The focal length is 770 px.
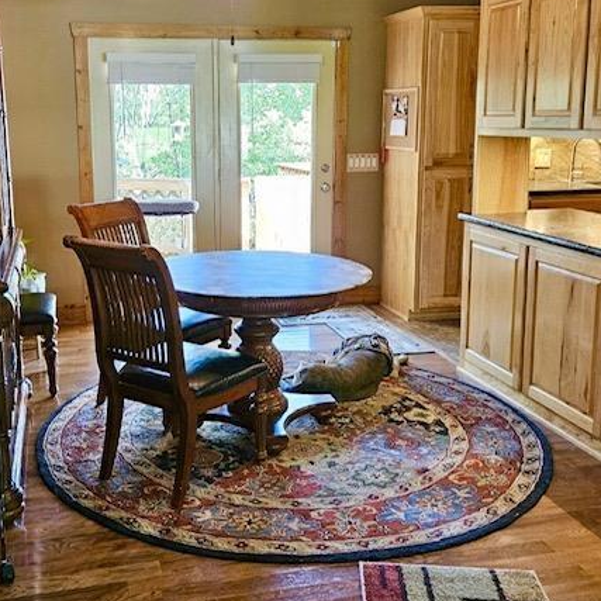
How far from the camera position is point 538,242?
3728 millimetres

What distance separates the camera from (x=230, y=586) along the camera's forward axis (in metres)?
2.52

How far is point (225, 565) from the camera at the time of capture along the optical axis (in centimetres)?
263

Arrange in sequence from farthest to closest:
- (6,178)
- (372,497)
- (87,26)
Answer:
(87,26)
(6,178)
(372,497)

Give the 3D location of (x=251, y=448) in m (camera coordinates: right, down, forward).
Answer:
(-0.22, 0.65, 3.47)

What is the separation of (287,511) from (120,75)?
11.7ft

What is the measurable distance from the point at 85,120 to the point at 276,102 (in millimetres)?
1425

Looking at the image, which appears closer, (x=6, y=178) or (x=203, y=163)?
(x=6, y=178)

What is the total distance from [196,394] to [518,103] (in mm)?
2296

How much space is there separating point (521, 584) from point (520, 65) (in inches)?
99.5

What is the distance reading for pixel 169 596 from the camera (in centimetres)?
246

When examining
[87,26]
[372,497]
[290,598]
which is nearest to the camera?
[290,598]

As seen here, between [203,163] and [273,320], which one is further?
[203,163]

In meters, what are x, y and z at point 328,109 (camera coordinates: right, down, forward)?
(0.21, -1.46, 5.83)

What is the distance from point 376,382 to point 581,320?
42.4 inches

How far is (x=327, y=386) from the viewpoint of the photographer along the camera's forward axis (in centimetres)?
392

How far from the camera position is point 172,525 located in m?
2.83

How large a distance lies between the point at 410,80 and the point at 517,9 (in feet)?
5.17

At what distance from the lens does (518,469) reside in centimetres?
337

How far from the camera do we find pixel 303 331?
5365 millimetres

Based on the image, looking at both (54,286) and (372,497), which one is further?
(54,286)

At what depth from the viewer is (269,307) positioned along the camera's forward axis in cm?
315

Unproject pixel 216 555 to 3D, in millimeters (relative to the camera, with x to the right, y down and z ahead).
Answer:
(-289, 859, 2666)
